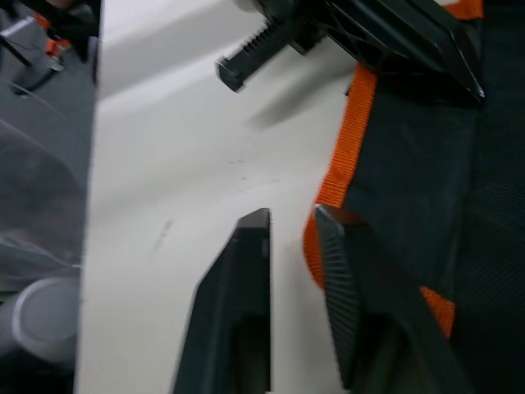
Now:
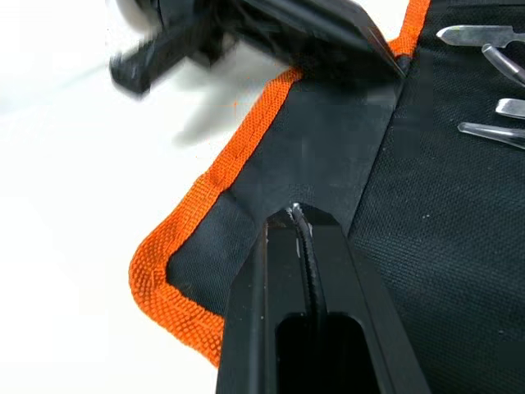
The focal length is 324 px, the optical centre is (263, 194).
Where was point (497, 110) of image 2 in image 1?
out of view
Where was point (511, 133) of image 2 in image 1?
out of view
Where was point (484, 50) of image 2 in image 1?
out of view
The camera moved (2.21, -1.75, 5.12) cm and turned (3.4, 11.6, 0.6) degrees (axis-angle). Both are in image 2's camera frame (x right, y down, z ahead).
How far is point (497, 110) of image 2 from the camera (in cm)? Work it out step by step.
Same point in image 1: out of view, so can't triangulate
Depth by eye ≈ 11.1 cm
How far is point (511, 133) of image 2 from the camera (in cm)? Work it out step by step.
Same point in image 1: out of view, so can't triangulate
Depth by eye ≈ 10.2 cm
